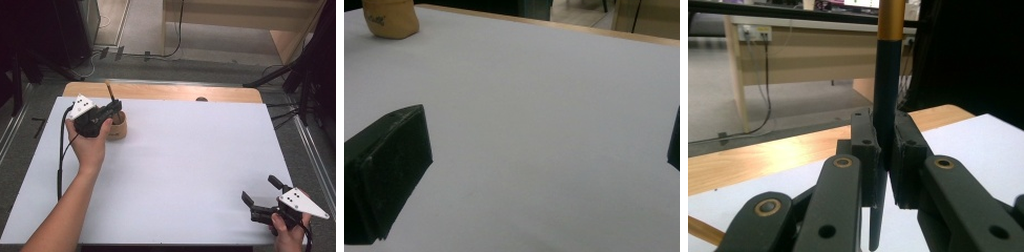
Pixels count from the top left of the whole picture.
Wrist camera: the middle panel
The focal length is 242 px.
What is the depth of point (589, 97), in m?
0.269
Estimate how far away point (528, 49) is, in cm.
37.9
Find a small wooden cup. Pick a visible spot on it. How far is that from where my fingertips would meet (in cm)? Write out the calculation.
Where the fingertips would meet: at (551, 132), depth ≈ 11.2 cm
Small wooden cup: at (391, 12), depth ≈ 39.2 cm
Ahead = object depth − fingertip depth = 39.2 − 11.2 = 28.0 cm
Right of the fingertips ≈ -24.0 cm
Down from the fingertips ≈ -18.0 cm
Straight-line distance = √(ahead² + right² + down²) = √(28.0² + (-24.0)² + (-18.0)²) = 41.0 cm
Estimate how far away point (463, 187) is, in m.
0.176
